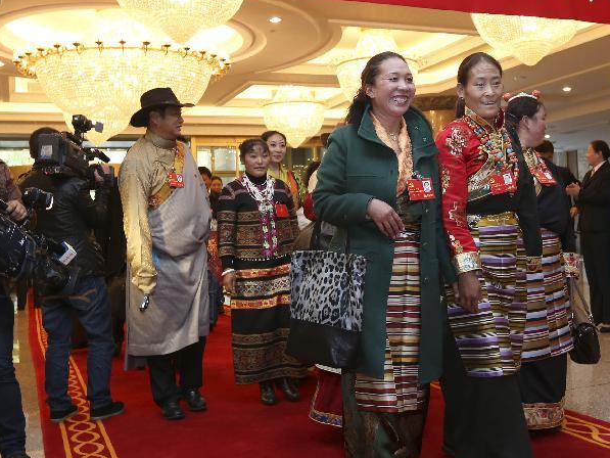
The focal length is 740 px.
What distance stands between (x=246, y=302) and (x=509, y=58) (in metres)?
7.06

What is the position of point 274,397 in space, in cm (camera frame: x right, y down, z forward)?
(-16, 87, 395)

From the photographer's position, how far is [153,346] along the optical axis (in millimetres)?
3660

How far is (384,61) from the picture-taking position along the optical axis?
2365mm

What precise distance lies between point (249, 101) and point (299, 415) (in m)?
10.7

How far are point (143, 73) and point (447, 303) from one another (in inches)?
222

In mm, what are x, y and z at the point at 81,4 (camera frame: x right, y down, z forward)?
(-2084, -2094, 6958)

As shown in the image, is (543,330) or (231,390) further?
(231,390)

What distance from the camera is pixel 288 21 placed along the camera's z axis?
7.50 metres

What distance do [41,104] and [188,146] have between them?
33.3 ft

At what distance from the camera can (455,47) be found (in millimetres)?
9658

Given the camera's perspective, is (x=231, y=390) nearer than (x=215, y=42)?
Yes

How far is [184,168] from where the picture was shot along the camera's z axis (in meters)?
3.75

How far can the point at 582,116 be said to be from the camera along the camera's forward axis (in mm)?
13341

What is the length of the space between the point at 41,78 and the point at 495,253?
21.4ft

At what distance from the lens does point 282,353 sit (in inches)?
159

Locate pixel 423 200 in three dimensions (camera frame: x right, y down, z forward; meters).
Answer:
(0.37, -0.09, 2.30)

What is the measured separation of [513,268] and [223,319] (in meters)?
5.33

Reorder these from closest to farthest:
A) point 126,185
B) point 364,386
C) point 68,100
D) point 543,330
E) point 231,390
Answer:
point 364,386 → point 543,330 → point 126,185 → point 231,390 → point 68,100

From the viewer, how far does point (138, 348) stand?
3.65 meters

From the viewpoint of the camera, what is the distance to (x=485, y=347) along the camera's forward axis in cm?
239

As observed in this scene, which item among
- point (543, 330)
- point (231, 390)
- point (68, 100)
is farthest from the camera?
point (68, 100)
